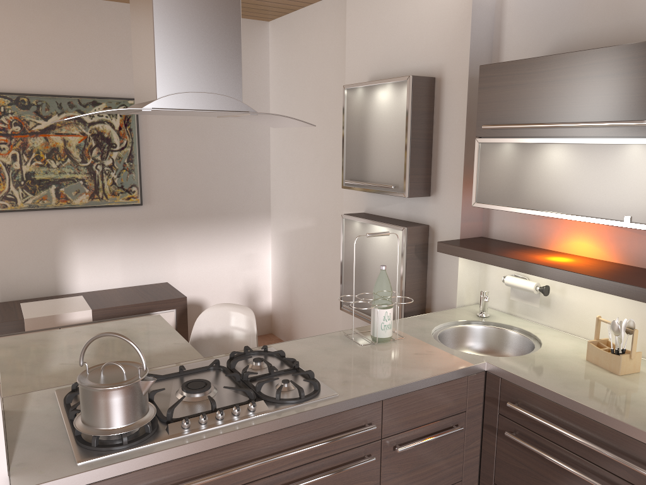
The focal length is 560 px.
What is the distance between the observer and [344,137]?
3.27m

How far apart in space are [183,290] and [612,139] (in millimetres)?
3536

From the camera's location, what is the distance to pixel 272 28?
4592 mm

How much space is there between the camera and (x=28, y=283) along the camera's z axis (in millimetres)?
4003

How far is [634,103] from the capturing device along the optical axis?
71.3 inches

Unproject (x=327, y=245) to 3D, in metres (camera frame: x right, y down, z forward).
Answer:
(0.03, 0.03, 4.15)

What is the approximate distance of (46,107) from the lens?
388 centimetres

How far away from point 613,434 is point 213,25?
169 cm

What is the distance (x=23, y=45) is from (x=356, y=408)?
3423mm

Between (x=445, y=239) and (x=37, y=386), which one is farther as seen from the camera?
(x=445, y=239)

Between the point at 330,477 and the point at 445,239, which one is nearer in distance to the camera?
the point at 330,477

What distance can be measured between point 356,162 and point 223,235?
1.89 metres

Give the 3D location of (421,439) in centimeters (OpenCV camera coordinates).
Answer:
(35, 70, 198)

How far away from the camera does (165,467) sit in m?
1.51

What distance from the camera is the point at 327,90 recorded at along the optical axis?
3959mm

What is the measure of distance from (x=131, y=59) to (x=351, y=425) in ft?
11.1

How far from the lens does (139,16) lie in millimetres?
1579

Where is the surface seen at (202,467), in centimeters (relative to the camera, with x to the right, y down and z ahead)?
(-34, 63, 157)

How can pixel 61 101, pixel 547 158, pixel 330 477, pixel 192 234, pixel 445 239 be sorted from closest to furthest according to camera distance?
pixel 330 477 < pixel 547 158 < pixel 445 239 < pixel 61 101 < pixel 192 234

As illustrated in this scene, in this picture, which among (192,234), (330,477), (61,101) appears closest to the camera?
(330,477)

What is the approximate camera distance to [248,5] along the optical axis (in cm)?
409

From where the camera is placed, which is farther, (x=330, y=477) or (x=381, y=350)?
(x=381, y=350)

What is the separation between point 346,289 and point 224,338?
0.80m
